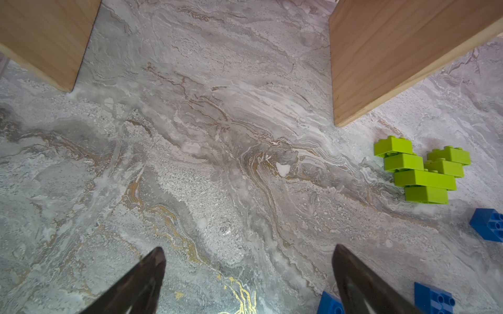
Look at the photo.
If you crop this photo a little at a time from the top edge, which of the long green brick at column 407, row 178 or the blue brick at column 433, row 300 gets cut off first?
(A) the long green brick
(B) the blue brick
A
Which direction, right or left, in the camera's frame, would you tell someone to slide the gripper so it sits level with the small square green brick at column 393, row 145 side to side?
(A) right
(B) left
A
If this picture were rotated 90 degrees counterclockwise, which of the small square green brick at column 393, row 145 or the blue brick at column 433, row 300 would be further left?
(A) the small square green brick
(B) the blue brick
A
